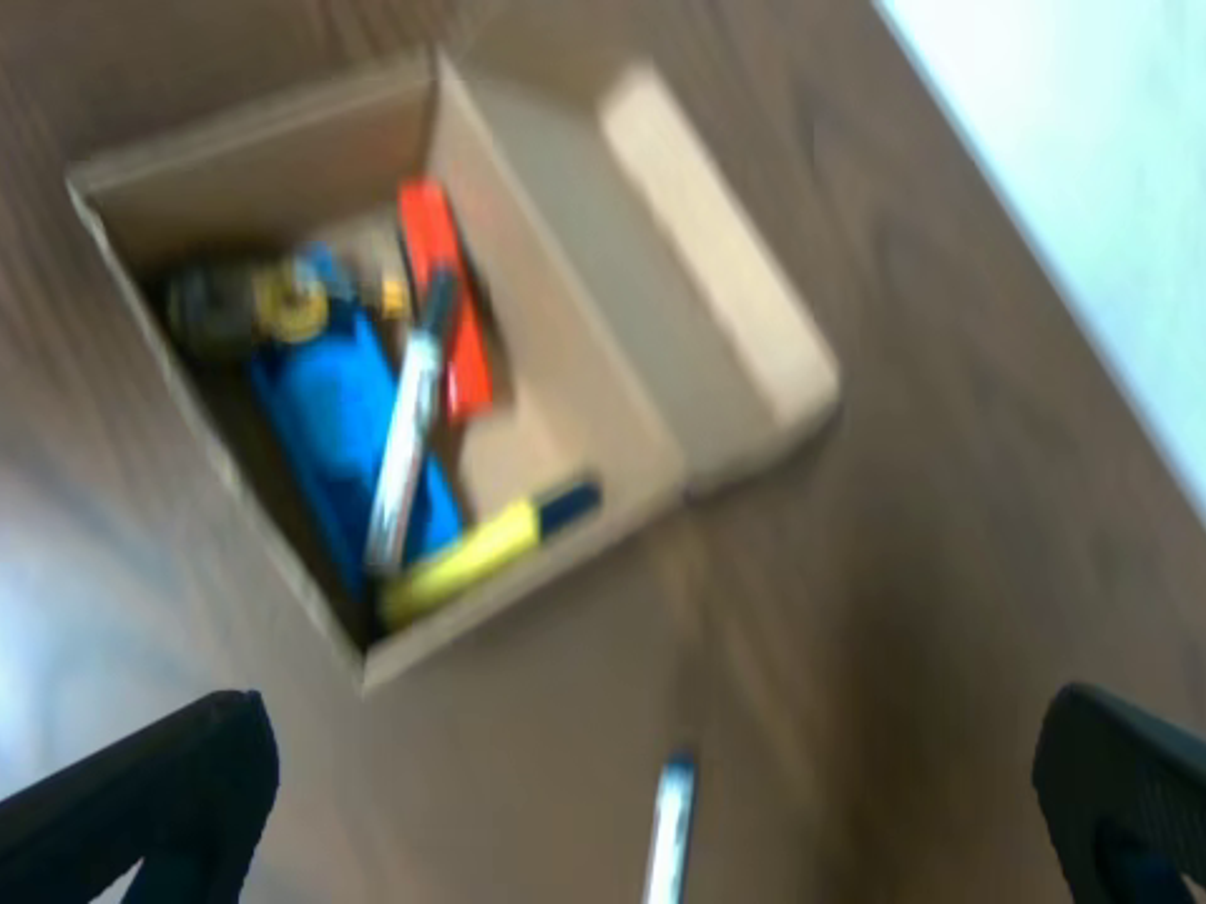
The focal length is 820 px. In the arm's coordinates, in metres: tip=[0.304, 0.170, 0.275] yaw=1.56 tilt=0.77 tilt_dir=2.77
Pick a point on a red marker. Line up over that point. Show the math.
Red marker: at (420, 199)
Spot straight below the gripper: (433, 696)
Error right in the image ~ -0.026 m
Error up in the image ~ 0.213 m
Image right, in the arm's axes = (cos(yaw), sin(yaw)) = (cos(1.56), sin(1.56)) = (0.011, 1.000)
Image up, in the arm's axes = (-sin(yaw), cos(yaw)) = (-1.000, 0.011)
Move = error right * image right + error up * image up = -0.026 * (0.011, 1.000) + 0.213 * (-1.000, 0.011) = (-0.213, -0.024) m
Target = tip + move = (0.304, 0.170) + (-0.213, -0.024) = (0.091, 0.146) m
Length of the move = sqrt((-0.213)**2 + (-0.024)**2) = 0.214 m
Lined up before the move (within 0.02 m)? 0.214 >= 0.02, so no
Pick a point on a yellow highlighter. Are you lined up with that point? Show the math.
Yellow highlighter: at (533, 518)
Spot straight below the gripper: (433, 696)
Error right in the image ~ 0.036 m
Error up in the image ~ 0.077 m
Image right, in the arm's axes = (cos(yaw), sin(yaw)) = (cos(1.56), sin(1.56)) = (0.011, 1.000)
Image up, in the arm's axes = (-sin(yaw), cos(yaw)) = (-1.000, 0.011)
Move = error right * image right + error up * image up = 0.036 * (0.011, 1.000) + 0.077 * (-1.000, 0.011) = (-0.077, 0.037) m
Target = tip + move = (0.304, 0.170) + (-0.077, 0.037) = (0.227, 0.207) m
Length of the move = sqrt((-0.077)**2 + 0.037**2) = 0.085 m
Lined up (within 0.02 m)? 0.085 >= 0.02, so no
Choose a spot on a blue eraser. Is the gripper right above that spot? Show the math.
Blue eraser: at (327, 380)
Spot straight below the gripper: (433, 696)
Error right in the image ~ -0.056 m
Error up in the image ~ 0.128 m
Image right, in the arm's axes = (cos(yaw), sin(yaw)) = (cos(1.56), sin(1.56)) = (0.011, 1.000)
Image up, in the arm's axes = (-sin(yaw), cos(yaw)) = (-1.000, 0.011)
Move = error right * image right + error up * image up = -0.056 * (0.011, 1.000) + 0.128 * (-1.000, 0.011) = (-0.129, -0.055) m
Target = tip + move = (0.304, 0.170) + (-0.129, -0.055) = (0.175, 0.115) m
Length of the move = sqrt((-0.129)**2 + (-0.055)**2) = 0.140 m
Lined up (within 0.02 m)? 0.140 >= 0.02, so no
